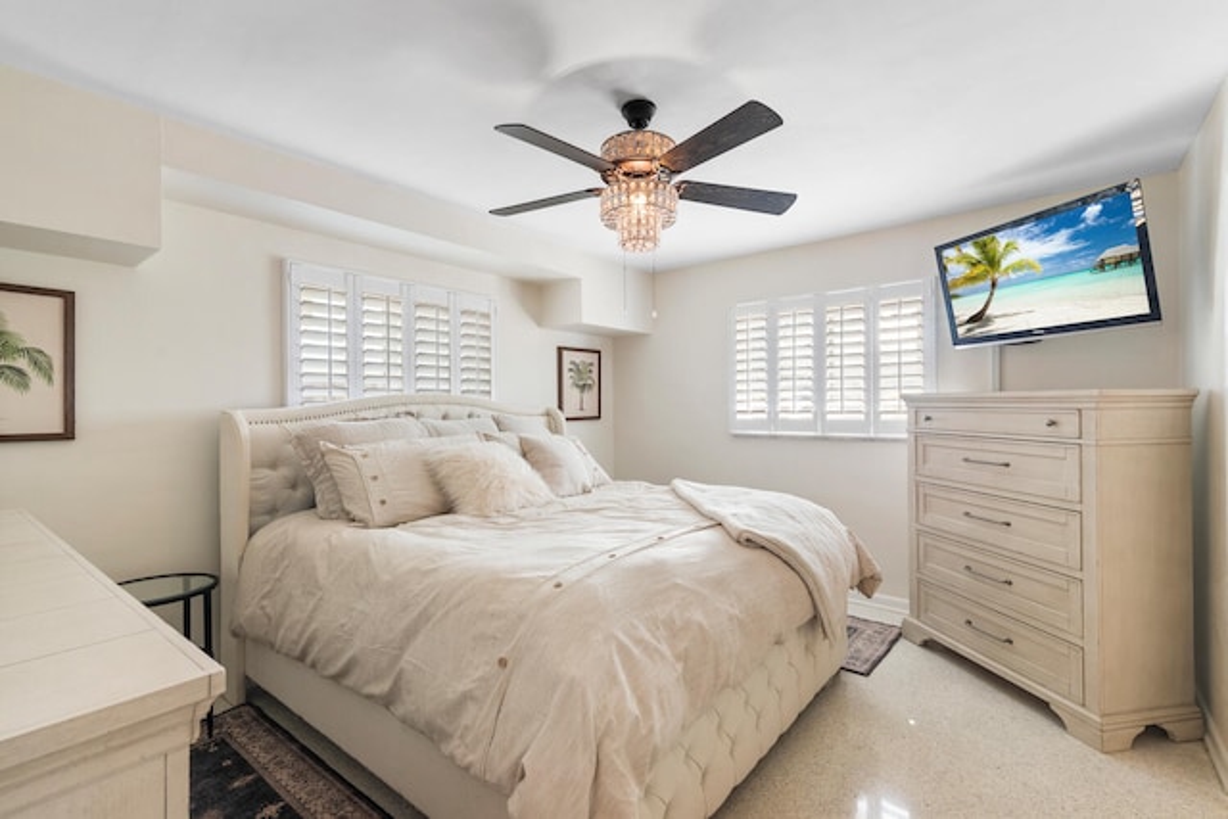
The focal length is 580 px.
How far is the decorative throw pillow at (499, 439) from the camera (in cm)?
326.2
